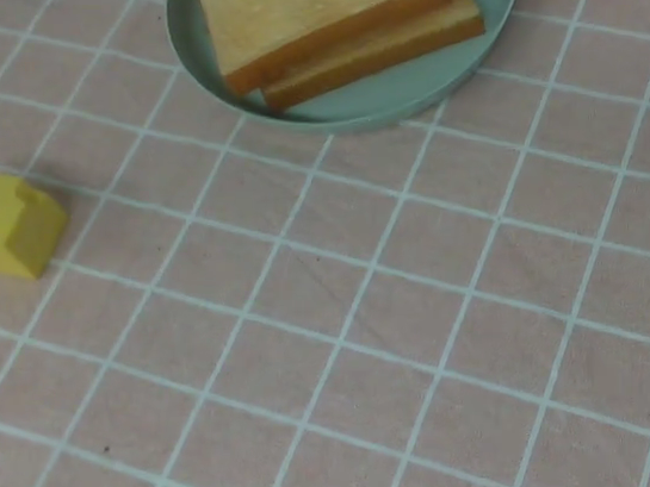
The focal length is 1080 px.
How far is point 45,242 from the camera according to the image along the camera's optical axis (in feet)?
1.792

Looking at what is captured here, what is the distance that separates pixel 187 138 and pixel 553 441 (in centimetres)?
25.2

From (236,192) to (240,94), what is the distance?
5.2cm

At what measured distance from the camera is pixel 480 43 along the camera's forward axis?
548 mm

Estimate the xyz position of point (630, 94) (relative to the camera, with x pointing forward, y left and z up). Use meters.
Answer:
(0.514, -0.148, 0.073)

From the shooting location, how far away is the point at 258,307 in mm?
511

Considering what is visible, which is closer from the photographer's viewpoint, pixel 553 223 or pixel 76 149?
pixel 553 223

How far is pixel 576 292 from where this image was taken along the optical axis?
0.471 m

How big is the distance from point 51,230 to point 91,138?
6.5 centimetres

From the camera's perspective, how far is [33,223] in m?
0.535

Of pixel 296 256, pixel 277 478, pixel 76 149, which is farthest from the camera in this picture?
pixel 76 149

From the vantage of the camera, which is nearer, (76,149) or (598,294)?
(598,294)

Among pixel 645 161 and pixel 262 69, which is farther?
pixel 262 69

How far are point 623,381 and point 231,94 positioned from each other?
0.253m

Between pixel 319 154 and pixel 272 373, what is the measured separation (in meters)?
0.118

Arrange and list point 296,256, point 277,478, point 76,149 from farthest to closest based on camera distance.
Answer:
point 76,149 > point 296,256 > point 277,478

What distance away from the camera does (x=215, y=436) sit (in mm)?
483

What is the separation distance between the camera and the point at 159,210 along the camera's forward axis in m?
0.554

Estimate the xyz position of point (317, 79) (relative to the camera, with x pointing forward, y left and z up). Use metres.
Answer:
(0.549, 0.003, 0.083)

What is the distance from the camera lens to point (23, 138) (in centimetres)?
60.2

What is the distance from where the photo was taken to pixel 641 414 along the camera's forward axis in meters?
0.435

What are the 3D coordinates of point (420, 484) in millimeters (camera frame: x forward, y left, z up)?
(447, -39, -100)

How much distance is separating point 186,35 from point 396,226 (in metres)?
0.168
